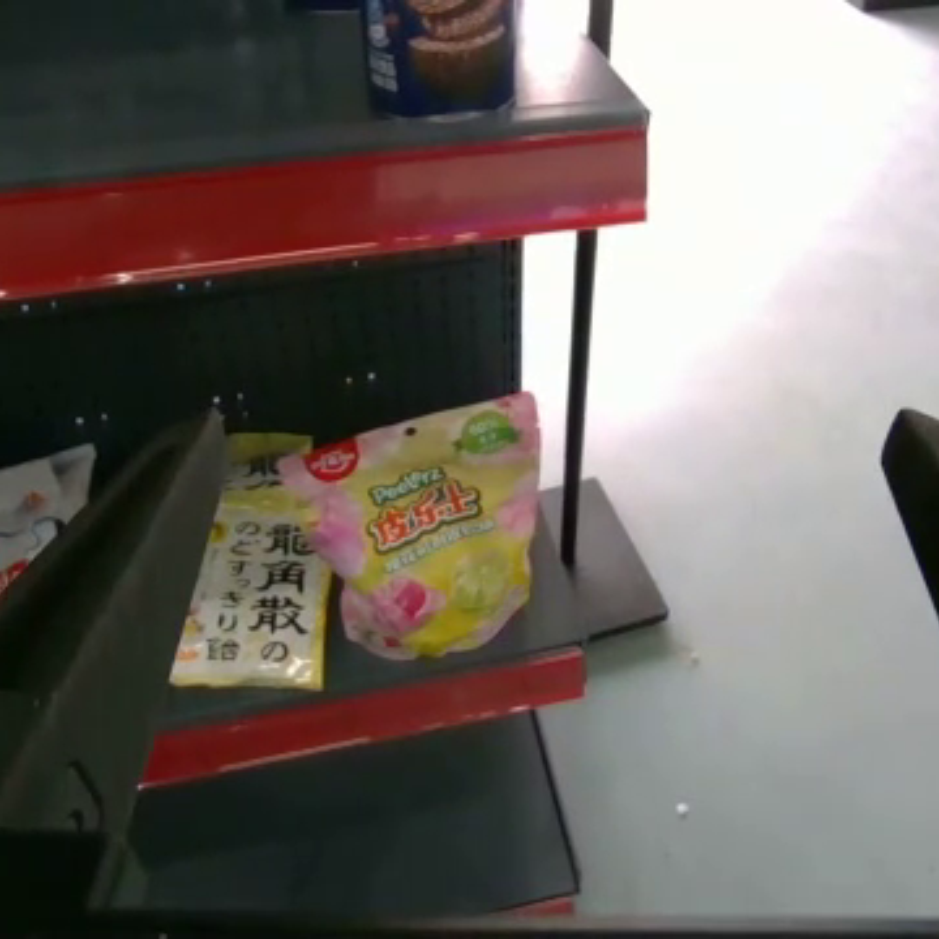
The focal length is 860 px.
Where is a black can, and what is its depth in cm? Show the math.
Location: (473, 66)
Edge pixels: (366, 58), (515, 58)
Apparent span = 515 - 366 = 149 px
Real span: about 6.1 cm
Depth = focal length * real span / apparent span = 860 * 6.1 / 149 = 35.2 cm
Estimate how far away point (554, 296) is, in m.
2.023
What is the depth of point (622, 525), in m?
1.440
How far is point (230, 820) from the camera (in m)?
0.964
